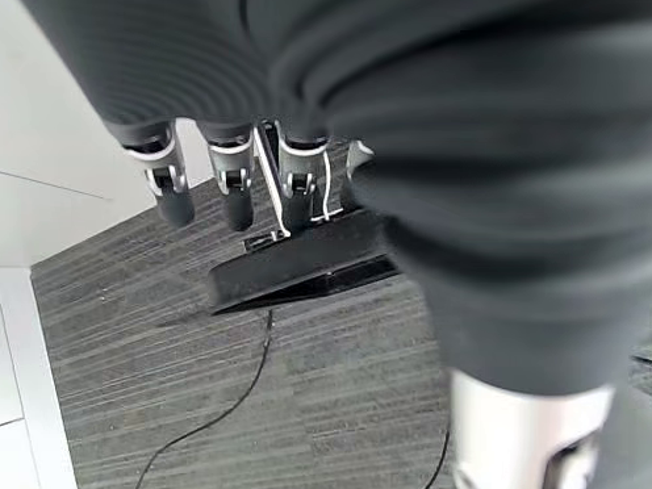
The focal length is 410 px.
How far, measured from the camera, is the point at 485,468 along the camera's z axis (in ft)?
0.29

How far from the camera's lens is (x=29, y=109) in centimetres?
53.5

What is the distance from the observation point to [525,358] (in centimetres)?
6.6

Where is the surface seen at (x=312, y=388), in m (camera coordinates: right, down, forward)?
(-0.025, 0.268, 0.736)

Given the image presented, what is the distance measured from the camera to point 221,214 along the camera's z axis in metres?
0.80

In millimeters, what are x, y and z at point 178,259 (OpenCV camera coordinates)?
(-305, 32, 827)

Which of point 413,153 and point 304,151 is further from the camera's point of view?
point 304,151

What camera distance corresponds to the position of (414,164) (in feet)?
0.21

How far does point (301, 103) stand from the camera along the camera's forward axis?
81mm

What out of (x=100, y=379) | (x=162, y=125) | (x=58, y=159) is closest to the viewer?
(x=162, y=125)

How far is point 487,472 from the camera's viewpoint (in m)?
0.09

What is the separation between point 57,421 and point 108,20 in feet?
3.89

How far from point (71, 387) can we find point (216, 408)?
38.5 cm

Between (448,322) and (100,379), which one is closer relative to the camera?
(448,322)

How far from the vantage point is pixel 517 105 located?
5.2 centimetres

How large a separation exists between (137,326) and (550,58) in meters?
0.93

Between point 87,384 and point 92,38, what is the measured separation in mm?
1019

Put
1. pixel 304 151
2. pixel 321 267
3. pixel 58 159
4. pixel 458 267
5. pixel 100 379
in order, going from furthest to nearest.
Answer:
pixel 100 379
pixel 58 159
pixel 321 267
pixel 304 151
pixel 458 267

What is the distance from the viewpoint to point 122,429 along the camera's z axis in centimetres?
85.5

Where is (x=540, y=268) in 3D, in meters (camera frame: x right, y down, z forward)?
(0.029, 0.003, 0.057)

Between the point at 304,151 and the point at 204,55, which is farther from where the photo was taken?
the point at 304,151

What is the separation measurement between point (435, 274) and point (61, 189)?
0.88m

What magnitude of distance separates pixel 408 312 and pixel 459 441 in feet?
2.03
